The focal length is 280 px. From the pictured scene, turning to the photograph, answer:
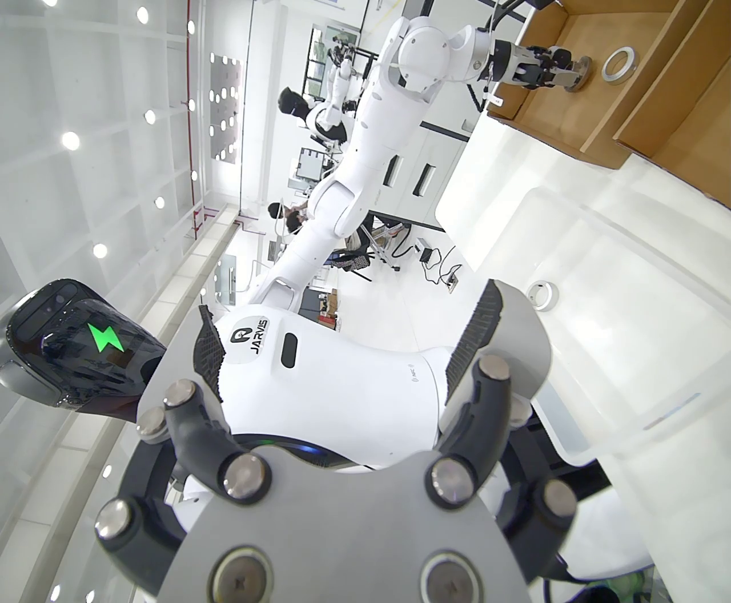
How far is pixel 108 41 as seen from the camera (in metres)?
2.853

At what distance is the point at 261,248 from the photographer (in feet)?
19.091

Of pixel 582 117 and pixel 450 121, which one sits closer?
pixel 582 117

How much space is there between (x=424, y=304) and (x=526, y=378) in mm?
2348

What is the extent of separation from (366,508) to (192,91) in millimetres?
6238

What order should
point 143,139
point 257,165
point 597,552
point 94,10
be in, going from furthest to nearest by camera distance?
1. point 257,165
2. point 143,139
3. point 94,10
4. point 597,552

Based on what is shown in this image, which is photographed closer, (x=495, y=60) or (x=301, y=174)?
(x=495, y=60)

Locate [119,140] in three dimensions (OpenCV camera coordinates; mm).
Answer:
(-3007, -1940, 3437)

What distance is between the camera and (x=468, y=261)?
2.167 ft

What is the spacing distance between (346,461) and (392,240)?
3002 mm

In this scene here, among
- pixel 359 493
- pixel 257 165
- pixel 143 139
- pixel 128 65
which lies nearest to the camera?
pixel 359 493

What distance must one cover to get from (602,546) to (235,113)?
6.471 metres

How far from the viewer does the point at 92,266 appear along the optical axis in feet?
11.535

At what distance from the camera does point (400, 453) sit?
41.1 cm

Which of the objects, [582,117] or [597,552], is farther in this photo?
[597,552]

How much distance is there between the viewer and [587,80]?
15.83 inches

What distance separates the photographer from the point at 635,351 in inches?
11.41

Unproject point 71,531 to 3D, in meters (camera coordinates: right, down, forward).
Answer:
(-3.335, 2.914, 2.887)

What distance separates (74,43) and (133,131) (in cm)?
121.9

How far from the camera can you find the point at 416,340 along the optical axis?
7.794 ft

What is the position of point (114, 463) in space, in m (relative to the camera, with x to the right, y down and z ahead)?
(-3.196, 2.380, 3.533)

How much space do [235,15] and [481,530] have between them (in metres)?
6.281

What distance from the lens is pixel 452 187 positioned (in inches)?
31.44
